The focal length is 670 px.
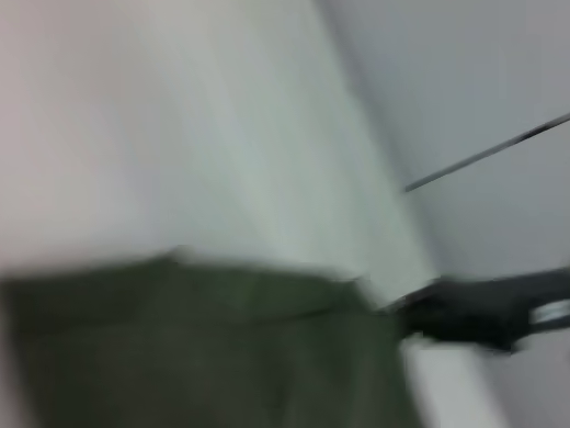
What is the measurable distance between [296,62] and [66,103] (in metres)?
0.420

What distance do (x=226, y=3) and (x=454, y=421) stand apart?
441 mm

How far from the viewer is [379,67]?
35.04 inches

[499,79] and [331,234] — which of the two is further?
[499,79]

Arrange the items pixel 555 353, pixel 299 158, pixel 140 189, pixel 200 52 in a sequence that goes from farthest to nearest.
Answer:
1. pixel 555 353
2. pixel 299 158
3. pixel 200 52
4. pixel 140 189

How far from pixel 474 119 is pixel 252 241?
50.5 centimetres

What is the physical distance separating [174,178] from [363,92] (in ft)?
1.881

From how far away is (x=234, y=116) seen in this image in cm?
48.4

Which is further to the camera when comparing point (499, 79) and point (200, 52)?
point (499, 79)

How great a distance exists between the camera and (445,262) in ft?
2.754

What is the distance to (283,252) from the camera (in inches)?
17.86

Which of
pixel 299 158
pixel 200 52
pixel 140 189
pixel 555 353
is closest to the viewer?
pixel 140 189

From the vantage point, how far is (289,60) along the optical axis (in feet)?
2.246

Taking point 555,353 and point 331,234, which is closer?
point 331,234

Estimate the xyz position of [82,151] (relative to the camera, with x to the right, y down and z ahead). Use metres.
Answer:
(-0.093, -0.028, 0.310)

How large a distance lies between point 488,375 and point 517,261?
0.472ft

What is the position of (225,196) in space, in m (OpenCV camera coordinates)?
(-0.037, -0.010, 0.412)

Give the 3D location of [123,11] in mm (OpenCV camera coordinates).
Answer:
(-95, -120, 402)

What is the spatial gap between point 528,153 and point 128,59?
22.34 inches

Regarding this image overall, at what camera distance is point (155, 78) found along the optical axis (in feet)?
1.314

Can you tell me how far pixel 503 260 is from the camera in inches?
31.88

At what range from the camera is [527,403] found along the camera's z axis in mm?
792

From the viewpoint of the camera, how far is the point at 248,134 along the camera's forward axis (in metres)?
0.492
